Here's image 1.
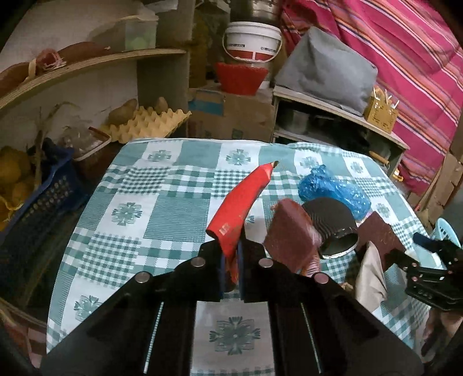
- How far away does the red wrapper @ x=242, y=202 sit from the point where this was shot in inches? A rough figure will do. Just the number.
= 5
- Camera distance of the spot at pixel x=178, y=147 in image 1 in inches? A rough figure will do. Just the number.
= 14
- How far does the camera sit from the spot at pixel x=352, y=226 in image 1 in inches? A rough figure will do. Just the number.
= 7
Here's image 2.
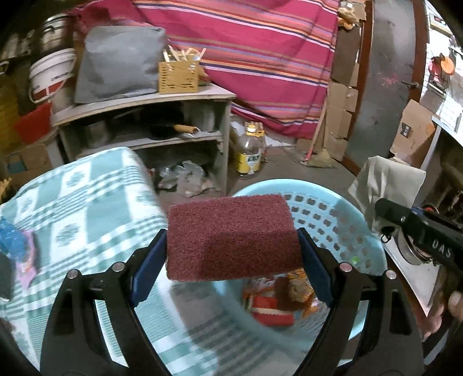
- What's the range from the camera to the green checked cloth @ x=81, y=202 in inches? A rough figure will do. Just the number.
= 9
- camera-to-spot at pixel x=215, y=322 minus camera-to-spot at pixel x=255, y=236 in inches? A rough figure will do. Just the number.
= 1
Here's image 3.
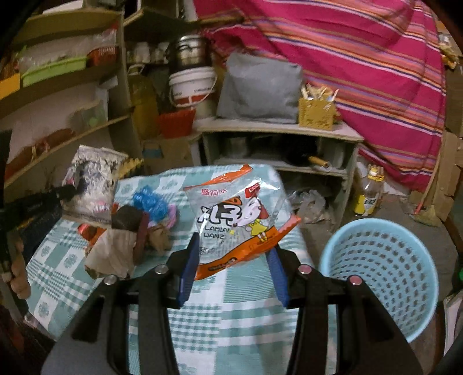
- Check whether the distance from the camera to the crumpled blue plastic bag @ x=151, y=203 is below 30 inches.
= yes
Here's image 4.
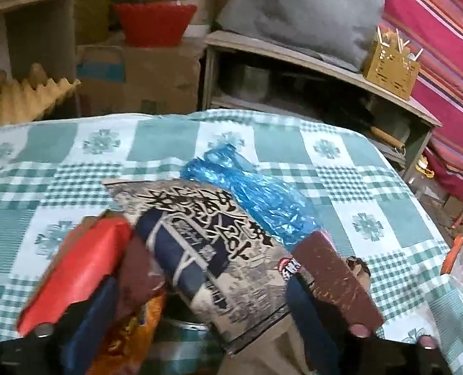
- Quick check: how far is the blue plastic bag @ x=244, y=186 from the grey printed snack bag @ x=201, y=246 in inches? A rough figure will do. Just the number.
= 5
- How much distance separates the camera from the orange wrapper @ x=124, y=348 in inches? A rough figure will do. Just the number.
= 4
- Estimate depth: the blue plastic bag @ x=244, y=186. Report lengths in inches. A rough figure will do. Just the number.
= 9
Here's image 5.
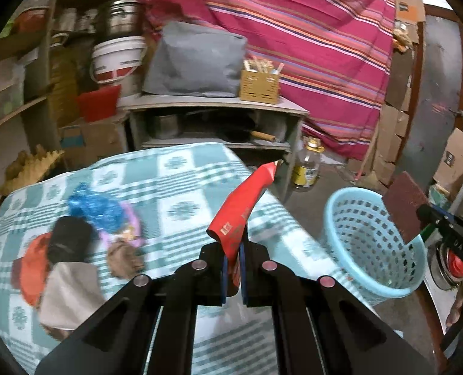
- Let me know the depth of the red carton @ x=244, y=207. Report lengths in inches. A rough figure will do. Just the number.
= 4
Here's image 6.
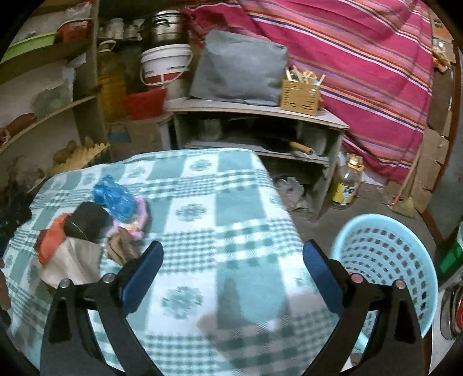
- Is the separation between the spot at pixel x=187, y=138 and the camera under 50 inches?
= yes
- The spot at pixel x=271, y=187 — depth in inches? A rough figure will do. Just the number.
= 13
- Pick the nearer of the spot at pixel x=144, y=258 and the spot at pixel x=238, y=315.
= spot at pixel x=144, y=258
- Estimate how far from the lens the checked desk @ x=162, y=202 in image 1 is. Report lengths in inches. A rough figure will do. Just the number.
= 10
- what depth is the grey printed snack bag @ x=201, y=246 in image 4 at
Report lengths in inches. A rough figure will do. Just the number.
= 4
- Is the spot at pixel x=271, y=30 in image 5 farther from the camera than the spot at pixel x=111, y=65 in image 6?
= yes
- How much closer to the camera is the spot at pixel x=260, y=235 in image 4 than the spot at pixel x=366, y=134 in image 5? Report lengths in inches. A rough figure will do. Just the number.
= 44
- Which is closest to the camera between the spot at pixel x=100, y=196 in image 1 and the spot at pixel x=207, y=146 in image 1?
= spot at pixel x=100, y=196 in image 1
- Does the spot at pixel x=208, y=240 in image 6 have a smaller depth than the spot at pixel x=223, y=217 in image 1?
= no
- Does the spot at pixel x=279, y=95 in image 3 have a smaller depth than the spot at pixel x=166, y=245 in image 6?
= no
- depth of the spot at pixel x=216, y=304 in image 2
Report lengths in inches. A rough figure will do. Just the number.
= 6
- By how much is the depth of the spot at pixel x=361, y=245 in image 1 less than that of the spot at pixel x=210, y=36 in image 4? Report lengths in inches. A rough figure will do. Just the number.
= 18
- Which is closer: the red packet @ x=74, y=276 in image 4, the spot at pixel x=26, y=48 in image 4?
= red packet @ x=74, y=276 in image 4
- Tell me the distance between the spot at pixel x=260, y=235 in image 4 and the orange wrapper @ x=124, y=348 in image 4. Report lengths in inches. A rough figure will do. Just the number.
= 3
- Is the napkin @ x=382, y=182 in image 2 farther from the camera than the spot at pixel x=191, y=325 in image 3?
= no
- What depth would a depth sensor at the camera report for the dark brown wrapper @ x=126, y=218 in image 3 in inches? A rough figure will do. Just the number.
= 12
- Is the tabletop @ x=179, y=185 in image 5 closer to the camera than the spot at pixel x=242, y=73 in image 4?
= yes
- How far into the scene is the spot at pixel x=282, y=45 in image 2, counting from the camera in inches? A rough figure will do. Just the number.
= 33
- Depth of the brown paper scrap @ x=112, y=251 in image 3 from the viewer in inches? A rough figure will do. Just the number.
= 9
